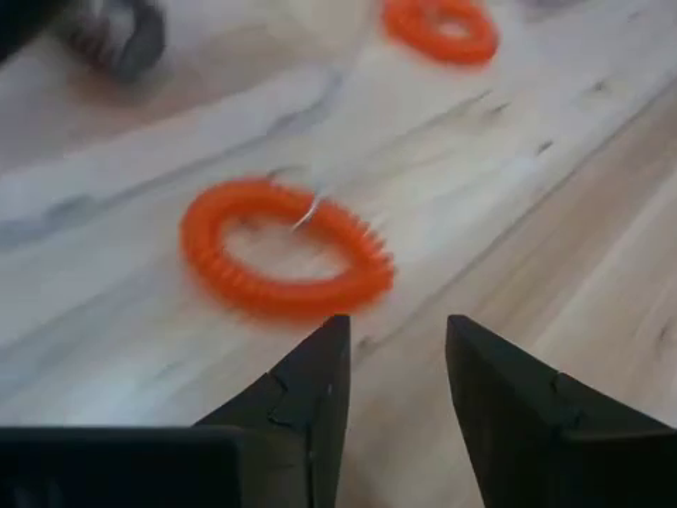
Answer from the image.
depth difference (the surface at (626, 88) farther than the surface at (260, 236)):
0.116 m.
the surface at (670, 404) depth value:
0.150 m.
depth of the surface at (268, 322):
0.124 m.
the surface at (38, 387) compared to the surface at (240, 75), nearer:
The surface at (38, 387).
measured depth of the surface at (347, 212):
0.144 m.
